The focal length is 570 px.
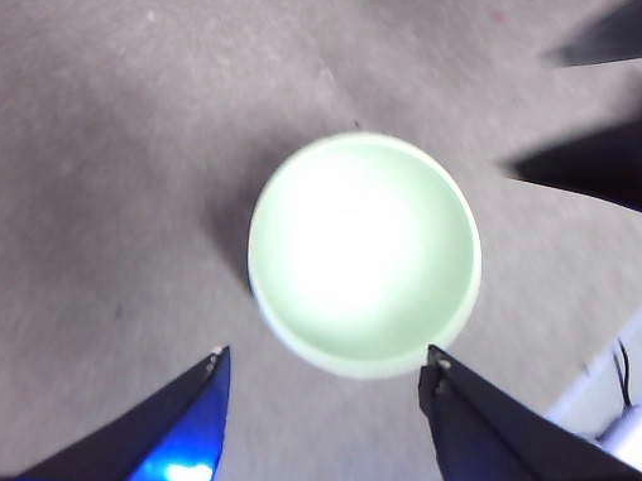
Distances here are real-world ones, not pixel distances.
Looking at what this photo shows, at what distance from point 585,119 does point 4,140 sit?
44.0cm

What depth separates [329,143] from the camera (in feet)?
1.228

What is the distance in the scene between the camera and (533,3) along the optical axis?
0.493 meters

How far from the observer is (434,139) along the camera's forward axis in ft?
1.466

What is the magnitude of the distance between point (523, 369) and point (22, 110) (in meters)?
0.397

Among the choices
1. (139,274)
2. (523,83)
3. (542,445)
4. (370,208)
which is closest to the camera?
(542,445)

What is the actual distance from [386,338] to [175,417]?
0.314 metres

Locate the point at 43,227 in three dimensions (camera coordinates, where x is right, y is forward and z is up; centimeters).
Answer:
(-18.2, 38.1, 0.8)

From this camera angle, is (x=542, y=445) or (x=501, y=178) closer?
(x=542, y=445)

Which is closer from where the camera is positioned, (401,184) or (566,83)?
(401,184)

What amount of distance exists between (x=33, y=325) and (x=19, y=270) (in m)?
0.037

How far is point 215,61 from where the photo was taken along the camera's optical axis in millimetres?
431

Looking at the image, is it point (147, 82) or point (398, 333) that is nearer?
point (398, 333)

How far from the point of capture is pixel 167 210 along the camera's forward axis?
398 millimetres

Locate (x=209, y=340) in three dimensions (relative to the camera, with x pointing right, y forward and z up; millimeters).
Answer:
(-75, 383, -67)

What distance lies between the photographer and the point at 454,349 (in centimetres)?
41.0

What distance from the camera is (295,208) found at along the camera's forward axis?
1.264ft

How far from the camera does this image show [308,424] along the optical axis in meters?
0.381

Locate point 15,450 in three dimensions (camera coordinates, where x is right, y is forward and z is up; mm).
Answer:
(-184, 348, -127)

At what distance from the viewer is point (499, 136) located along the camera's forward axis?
45.8 centimetres

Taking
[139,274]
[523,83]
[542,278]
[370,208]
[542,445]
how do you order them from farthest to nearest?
[523,83] → [542,278] → [370,208] → [139,274] → [542,445]

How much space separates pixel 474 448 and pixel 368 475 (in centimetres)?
31.9
